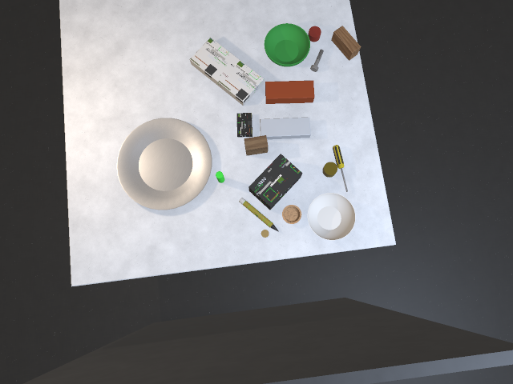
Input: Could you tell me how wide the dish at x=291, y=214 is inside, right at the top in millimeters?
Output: 44
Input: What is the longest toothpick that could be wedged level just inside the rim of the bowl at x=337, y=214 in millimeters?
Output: 126
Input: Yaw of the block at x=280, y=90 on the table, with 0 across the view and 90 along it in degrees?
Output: 2
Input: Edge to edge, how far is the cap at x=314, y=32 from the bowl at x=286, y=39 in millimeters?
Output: 13
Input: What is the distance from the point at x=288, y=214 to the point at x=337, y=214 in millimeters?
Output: 133
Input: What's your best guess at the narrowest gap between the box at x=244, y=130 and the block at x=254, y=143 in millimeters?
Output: 20
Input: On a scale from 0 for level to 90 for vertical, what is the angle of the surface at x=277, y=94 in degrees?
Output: 2
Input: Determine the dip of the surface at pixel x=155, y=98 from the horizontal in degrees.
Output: 0
